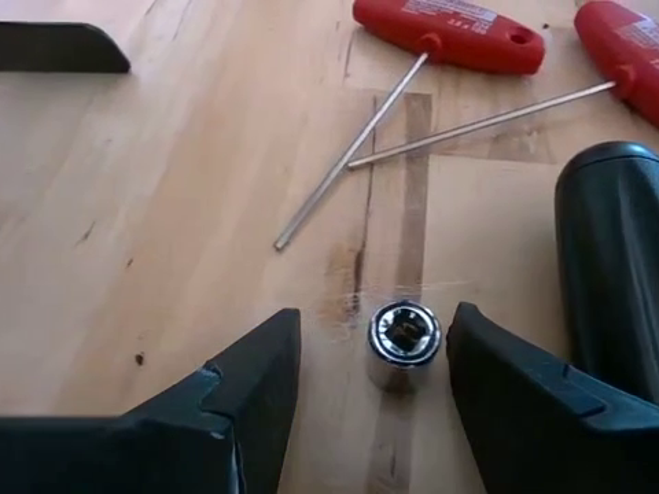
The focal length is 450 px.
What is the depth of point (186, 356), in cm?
11.4
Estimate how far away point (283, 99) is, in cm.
16.6
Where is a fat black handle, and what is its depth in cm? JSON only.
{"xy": [644, 327], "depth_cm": 8.7}
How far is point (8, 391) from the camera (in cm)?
11.0
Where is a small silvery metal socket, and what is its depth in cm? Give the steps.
Location: (404, 327)
Opposite edges: (370, 345), (439, 348)
Size in pixels = √((439 - 370)² + (348 - 345)²) = 69 px
True size ≈ 1.4 cm
Depth = focal length × true size / size in pixels = 450 × 1.4 / 69 = 9.1 cm
